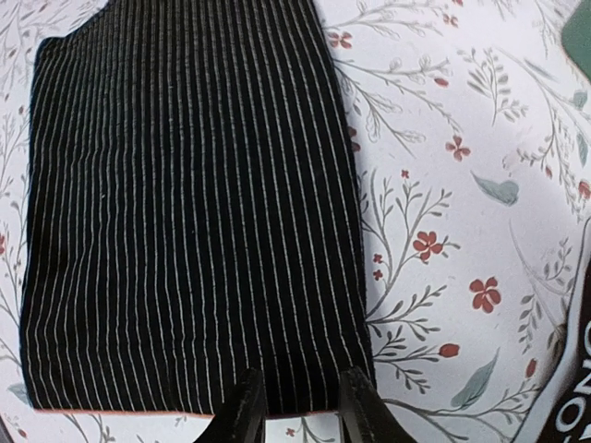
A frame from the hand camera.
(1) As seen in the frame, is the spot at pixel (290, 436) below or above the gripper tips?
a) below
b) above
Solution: a
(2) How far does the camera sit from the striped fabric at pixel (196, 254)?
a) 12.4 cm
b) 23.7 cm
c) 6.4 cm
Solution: a
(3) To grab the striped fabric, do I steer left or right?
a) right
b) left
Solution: b
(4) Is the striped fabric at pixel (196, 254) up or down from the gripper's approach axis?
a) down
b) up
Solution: b
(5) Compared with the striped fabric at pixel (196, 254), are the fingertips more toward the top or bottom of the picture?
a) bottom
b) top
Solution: a
